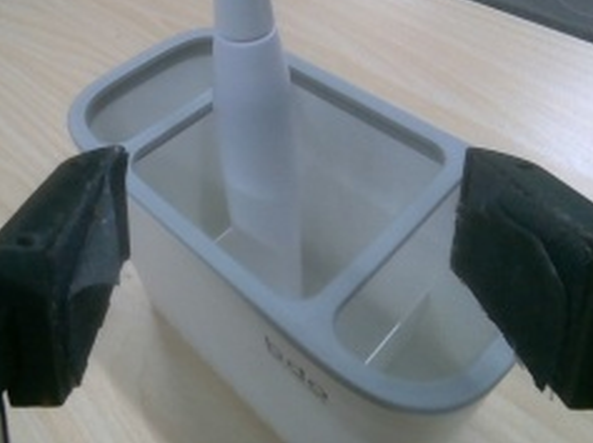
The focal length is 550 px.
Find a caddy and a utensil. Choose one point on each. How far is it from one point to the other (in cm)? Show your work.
Caddy: at (301, 344), depth ≈ 11.9 cm
Utensil: at (251, 81), depth ≈ 14.1 cm
Difference across the image ≈ 6.1 cm
Depth difference = 14.1 - 11.9 = 2.2 cm
Distance = sqrt(difference across the image^2 + depth difference^2) = sqrt(6.1^2 + 2.2^2) = 6.5 cm
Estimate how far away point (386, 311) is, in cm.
21.8
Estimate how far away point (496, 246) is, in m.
0.086
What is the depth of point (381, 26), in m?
0.394
